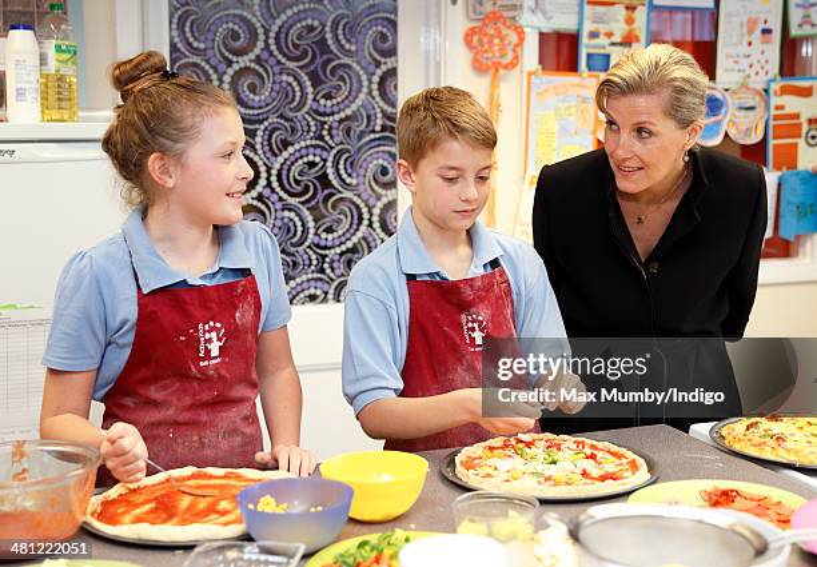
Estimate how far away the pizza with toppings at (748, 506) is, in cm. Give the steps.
Edge pixels: (702, 491), (791, 517)
Actual size ~ 14.4 cm
Size in pixels = sqrt((791 - 702)**2 + (517 - 491)**2) = 93 px
Focal length ~ 980 px
Distance = focal length * actual size / size in pixels = 980 * 14.4 / 93 = 151.7 cm
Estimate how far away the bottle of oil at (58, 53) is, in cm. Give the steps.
Edge pixels: (57, 0), (61, 122)
Actual size ~ 33.0 cm
Size in pixels = sqrt((61 - 57)**2 + (122 - 0)**2) = 122 px
Distance = focal length * actual size / size in pixels = 980 * 33.0 / 122 = 265.1 cm
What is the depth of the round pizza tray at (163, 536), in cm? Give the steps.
Edge pixels: (89, 533), (246, 534)
Actual size ~ 21.8 cm
Size in pixels = sqrt((246 - 89)**2 + (534 - 533)**2) = 157 px
Distance = focal length * actual size / size in pixels = 980 * 21.8 / 157 = 136.1 cm
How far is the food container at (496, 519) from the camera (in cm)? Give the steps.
Edge pixels: (452, 511), (537, 522)
Actual size ~ 10.9 cm
Size in pixels = sqrt((537 - 452)**2 + (522 - 511)**2) = 86 px
Distance = focal length * actual size / size in pixels = 980 * 10.9 / 86 = 124.2 cm
